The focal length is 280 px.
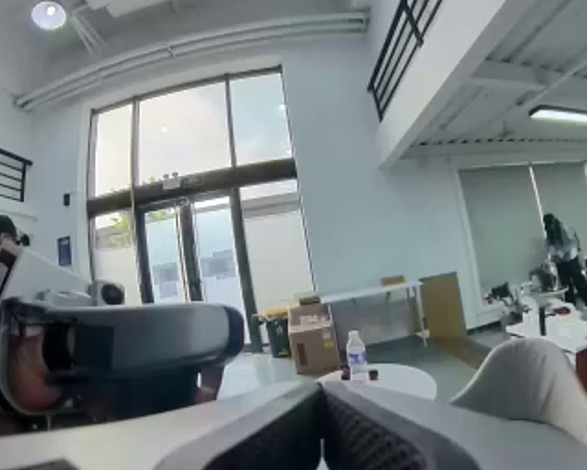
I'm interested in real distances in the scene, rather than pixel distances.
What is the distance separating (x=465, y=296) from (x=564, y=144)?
363.9cm

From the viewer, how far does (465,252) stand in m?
3.547

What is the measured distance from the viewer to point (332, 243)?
3590 millimetres

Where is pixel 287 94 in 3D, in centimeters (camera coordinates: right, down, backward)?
(-11.7, -206.8, -385.9)

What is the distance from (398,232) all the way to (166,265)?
3.375 m

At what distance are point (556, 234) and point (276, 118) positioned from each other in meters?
4.835

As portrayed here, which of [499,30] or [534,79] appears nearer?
[499,30]

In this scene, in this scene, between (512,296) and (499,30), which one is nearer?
(499,30)

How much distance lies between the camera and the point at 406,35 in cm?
243.2

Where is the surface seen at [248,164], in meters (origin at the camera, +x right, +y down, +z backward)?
(-0.668, -1.041, -4.028)

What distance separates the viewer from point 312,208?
3.659 metres

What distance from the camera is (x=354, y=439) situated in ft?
0.253

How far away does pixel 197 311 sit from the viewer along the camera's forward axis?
0.106 meters

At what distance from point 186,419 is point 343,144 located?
397.3 centimetres

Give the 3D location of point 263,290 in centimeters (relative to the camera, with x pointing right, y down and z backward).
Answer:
(-42.8, 78.2, -382.5)

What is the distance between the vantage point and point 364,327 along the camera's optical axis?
334.6 centimetres

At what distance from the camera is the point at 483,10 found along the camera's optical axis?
1.174 m

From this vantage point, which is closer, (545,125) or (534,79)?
(534,79)

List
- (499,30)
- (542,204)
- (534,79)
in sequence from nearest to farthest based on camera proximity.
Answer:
(499,30)
(534,79)
(542,204)

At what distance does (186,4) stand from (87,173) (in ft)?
10.356

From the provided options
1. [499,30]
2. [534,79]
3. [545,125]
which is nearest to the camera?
[499,30]

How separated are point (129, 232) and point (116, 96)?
2.392 meters

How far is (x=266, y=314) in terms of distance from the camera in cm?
348.3
